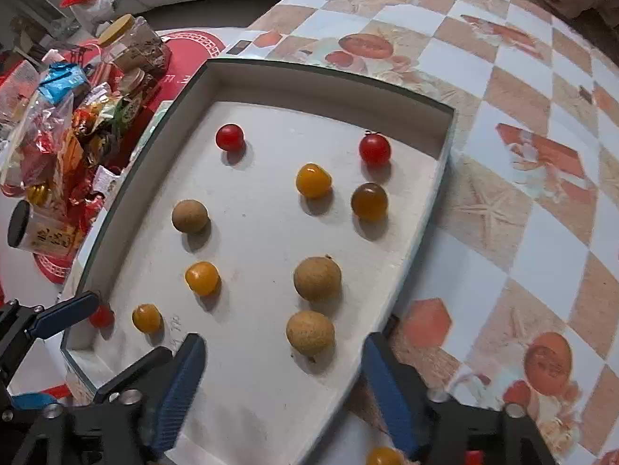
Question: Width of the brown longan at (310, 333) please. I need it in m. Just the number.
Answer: 0.027

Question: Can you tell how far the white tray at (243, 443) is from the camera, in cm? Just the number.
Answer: 17.0

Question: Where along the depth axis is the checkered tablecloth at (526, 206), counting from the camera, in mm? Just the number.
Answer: 147

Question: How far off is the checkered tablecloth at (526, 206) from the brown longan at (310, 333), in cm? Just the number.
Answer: 17.3

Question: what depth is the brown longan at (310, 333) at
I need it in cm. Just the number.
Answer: 14.9

